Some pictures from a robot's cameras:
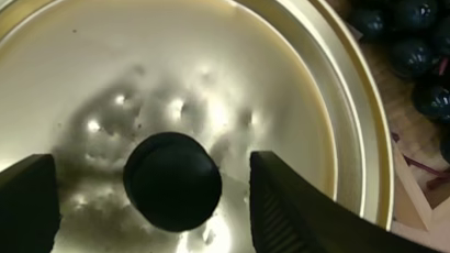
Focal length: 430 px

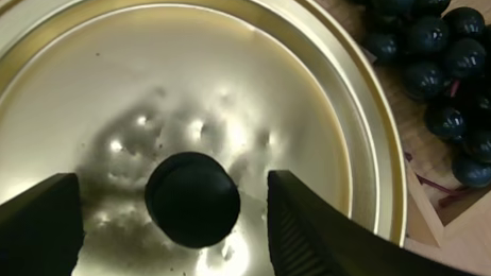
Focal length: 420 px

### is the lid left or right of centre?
left

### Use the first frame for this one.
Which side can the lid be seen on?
left

